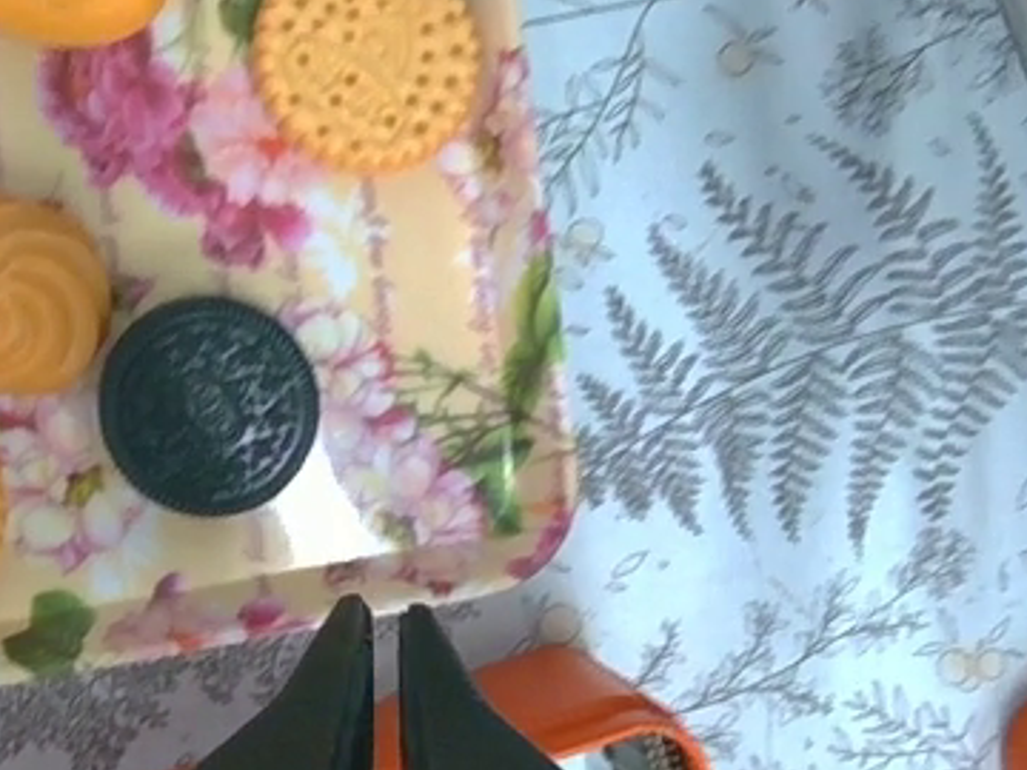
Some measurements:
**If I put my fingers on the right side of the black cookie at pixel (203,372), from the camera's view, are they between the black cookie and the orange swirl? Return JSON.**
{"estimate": "no"}

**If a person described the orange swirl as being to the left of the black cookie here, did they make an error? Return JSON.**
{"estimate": "no"}

